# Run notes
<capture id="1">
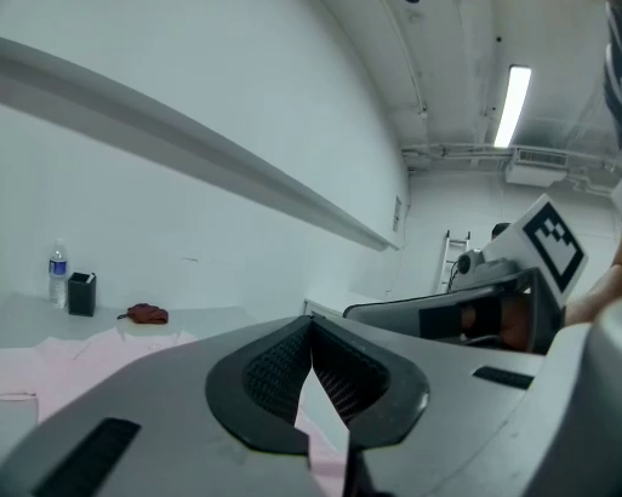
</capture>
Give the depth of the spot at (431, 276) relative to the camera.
around 9.3 feet
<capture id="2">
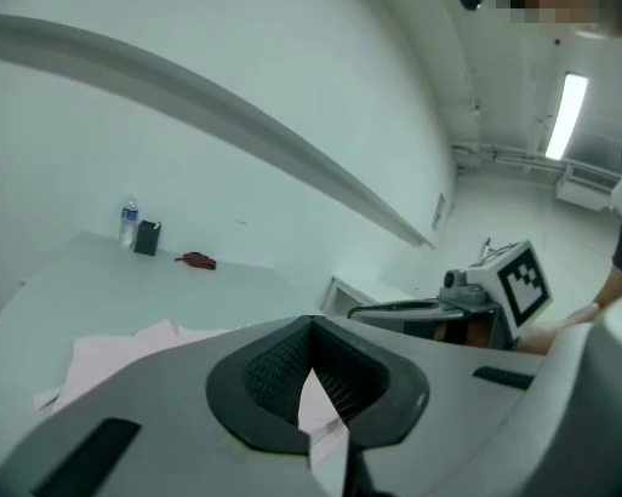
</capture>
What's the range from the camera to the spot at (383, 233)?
around 5.9 feet
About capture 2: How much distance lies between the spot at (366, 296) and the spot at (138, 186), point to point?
around 4.7 feet
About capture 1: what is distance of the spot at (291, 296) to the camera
around 4.1 feet
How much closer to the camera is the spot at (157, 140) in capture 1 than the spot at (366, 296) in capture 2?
2.6 feet
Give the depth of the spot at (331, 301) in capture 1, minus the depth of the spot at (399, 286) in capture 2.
-3.8 feet
